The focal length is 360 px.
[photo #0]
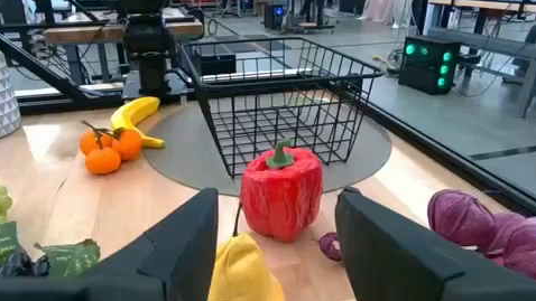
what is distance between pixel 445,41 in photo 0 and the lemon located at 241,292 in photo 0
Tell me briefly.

415.5 centimeters

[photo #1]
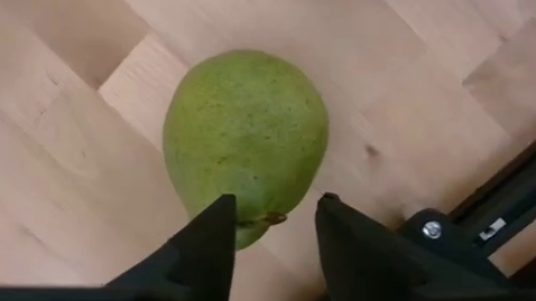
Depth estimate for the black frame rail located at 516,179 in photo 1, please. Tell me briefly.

Close to 19.1 centimeters.

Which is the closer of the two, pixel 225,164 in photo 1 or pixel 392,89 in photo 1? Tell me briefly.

Pixel 225,164 in photo 1 is in front.

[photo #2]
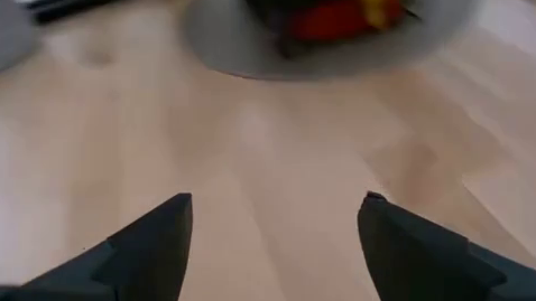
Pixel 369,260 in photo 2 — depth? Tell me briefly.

About 9.9 centimeters from the camera.

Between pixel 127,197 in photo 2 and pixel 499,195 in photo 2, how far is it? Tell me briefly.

I'd say 27.2 centimeters.

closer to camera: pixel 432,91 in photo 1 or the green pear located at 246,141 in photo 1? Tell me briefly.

Closer: the green pear located at 246,141 in photo 1

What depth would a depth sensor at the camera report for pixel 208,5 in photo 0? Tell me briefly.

Close to 553.5 centimeters.

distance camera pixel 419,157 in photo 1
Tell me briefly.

Estimated at 20.0 centimeters.

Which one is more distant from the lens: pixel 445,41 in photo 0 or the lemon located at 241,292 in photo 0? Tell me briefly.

I think pixel 445,41 in photo 0.

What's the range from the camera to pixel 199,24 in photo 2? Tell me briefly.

I'd say 49.4 centimeters.

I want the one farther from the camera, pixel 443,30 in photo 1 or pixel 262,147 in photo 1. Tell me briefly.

Pixel 443,30 in photo 1 is the more distant one.

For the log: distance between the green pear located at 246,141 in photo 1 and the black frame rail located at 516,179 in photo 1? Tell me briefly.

approx 15.3 centimeters

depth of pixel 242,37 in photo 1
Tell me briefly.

I'd say 18.8 centimeters.

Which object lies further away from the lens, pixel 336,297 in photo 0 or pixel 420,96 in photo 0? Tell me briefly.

Pixel 420,96 in photo 0 is further away.

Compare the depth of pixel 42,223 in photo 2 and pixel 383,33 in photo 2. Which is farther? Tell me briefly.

The farther one is pixel 383,33 in photo 2.

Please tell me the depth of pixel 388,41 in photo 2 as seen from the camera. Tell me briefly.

Approximately 39.0 centimeters.

